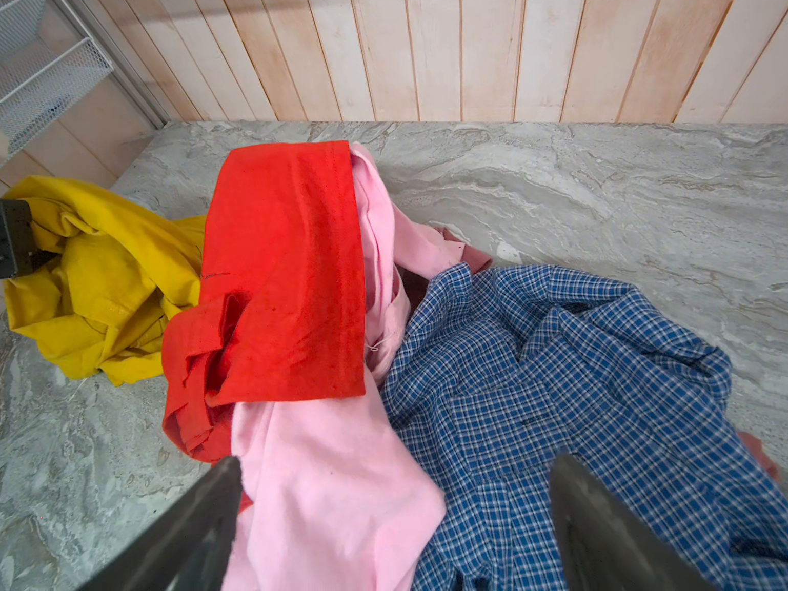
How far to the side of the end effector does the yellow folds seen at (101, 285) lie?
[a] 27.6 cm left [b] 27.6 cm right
a
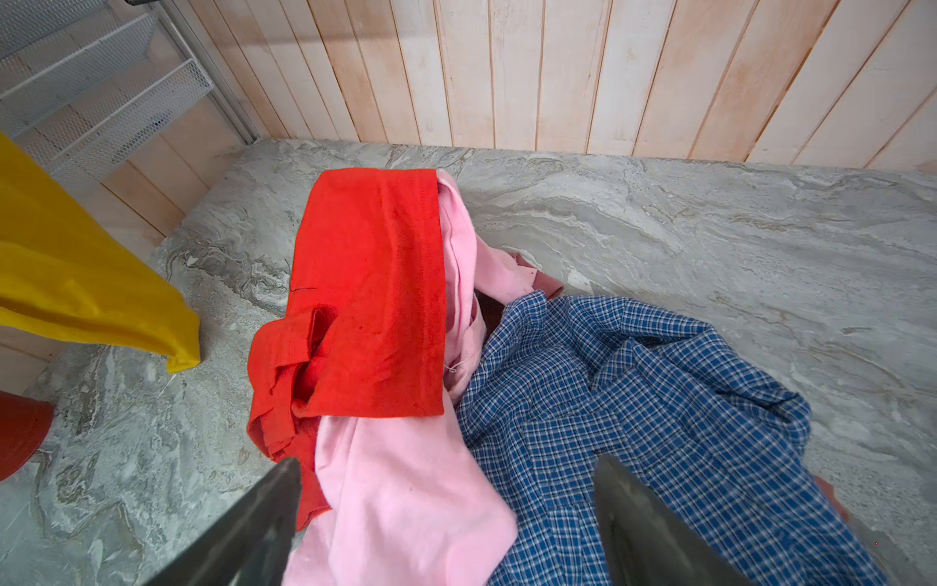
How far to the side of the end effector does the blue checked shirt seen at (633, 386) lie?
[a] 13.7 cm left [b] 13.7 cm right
b
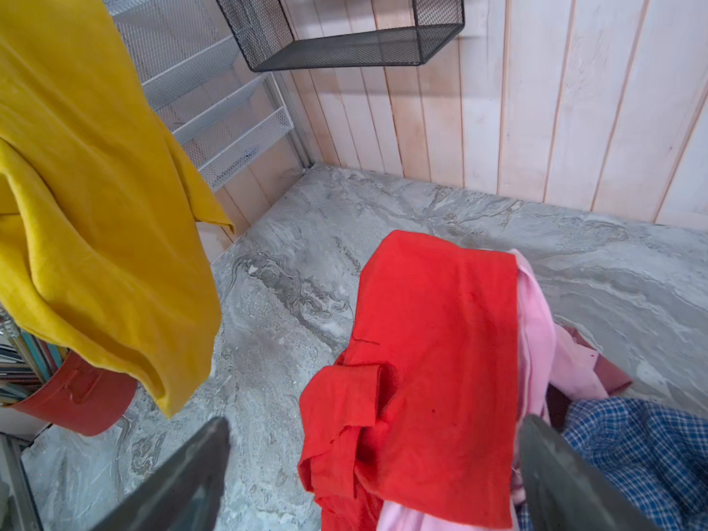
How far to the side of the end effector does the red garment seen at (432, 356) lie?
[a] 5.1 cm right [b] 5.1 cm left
a
